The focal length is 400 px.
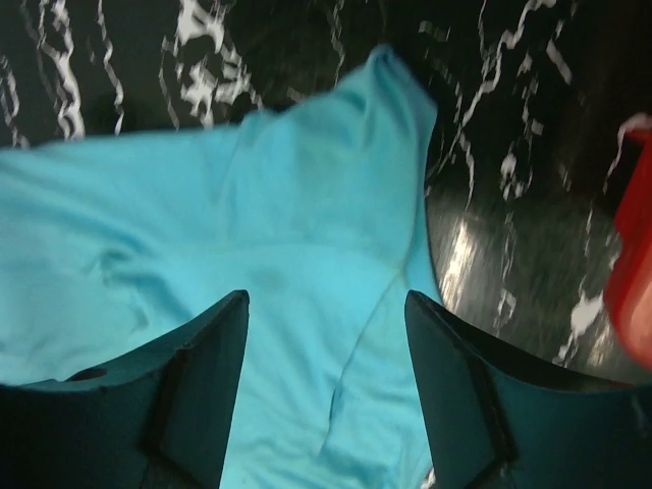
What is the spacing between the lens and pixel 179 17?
0.673 feet

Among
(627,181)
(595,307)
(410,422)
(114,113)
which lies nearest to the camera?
(627,181)

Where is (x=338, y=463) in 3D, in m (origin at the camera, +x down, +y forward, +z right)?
(0.165, 0.305, 0.007)

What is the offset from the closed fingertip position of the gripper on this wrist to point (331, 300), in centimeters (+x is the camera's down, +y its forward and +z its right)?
(1.1, 8.6, 0.3)

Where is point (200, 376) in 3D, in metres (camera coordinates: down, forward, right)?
(0.031, 0.095, -0.031)

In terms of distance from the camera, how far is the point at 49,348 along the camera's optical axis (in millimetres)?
382

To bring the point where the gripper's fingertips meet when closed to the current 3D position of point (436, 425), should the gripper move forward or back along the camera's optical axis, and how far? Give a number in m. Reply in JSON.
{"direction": "back", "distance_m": 0.039}

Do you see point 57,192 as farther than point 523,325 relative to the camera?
Yes

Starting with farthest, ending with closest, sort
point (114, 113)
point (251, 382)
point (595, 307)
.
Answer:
point (251, 382) → point (114, 113) → point (595, 307)

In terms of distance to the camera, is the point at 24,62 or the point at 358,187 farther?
the point at 24,62

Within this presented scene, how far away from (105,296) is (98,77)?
6.54 inches

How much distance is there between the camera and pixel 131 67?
0.744ft

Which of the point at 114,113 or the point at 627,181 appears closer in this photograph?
the point at 627,181

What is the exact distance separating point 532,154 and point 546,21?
0.171 feet

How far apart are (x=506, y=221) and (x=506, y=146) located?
3.6 cm

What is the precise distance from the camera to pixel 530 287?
20.1 cm

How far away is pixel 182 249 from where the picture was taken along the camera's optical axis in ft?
0.844

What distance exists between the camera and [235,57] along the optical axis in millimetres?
204

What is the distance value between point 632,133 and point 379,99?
4.09 inches

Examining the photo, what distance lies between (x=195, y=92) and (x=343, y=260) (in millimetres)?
124

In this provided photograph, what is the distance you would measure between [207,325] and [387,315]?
140mm

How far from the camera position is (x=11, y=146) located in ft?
0.937

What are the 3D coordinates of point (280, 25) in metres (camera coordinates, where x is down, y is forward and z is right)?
(-0.107, 0.190, -0.024)

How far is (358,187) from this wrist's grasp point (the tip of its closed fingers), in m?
0.075

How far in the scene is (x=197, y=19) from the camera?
203 millimetres

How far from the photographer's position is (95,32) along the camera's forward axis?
225mm

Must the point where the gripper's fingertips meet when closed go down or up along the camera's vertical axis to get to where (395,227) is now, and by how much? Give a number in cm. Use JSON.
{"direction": "up", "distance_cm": 3.0}
